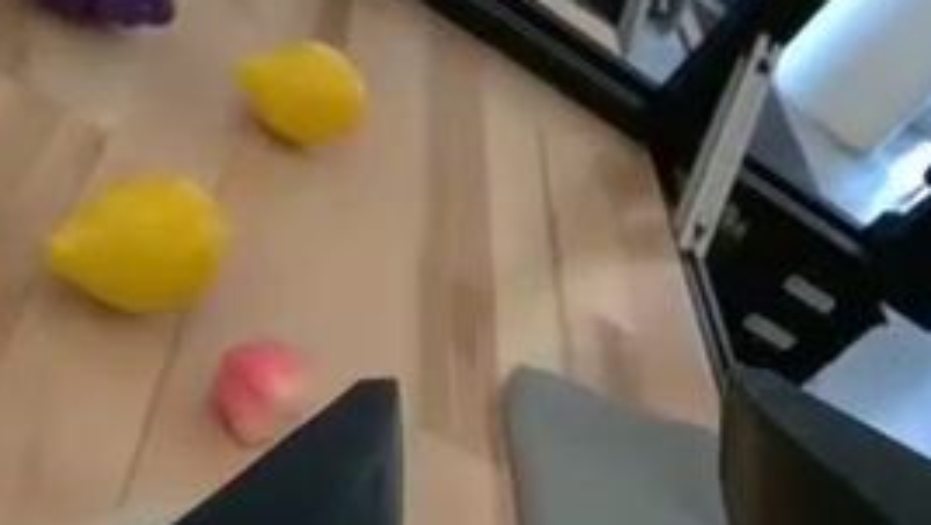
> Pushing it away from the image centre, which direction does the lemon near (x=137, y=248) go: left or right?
left
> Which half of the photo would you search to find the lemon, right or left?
left
